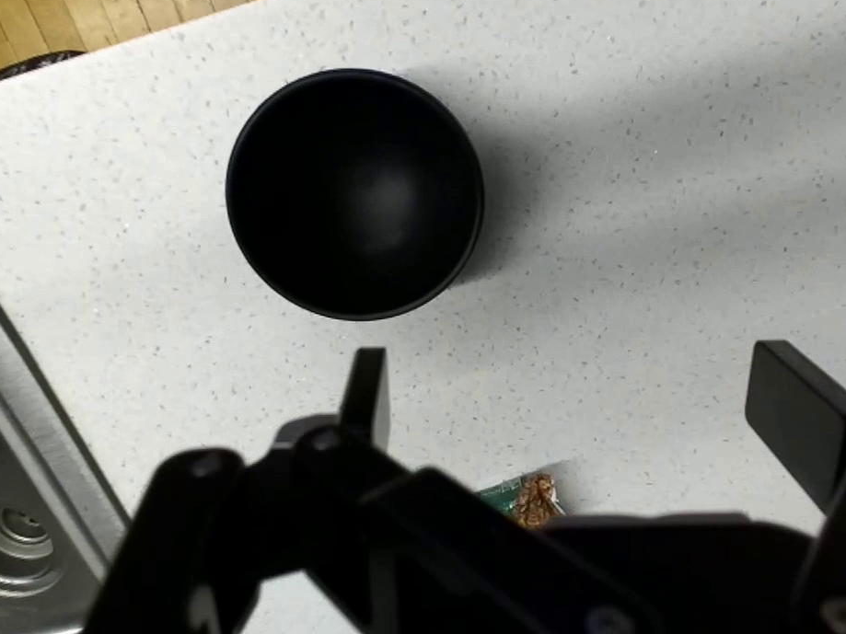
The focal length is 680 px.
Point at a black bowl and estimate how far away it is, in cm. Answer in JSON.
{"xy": [356, 198], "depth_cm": 37.5}
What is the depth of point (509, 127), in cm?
36.7
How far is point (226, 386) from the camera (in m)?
0.422
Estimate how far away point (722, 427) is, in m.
0.447
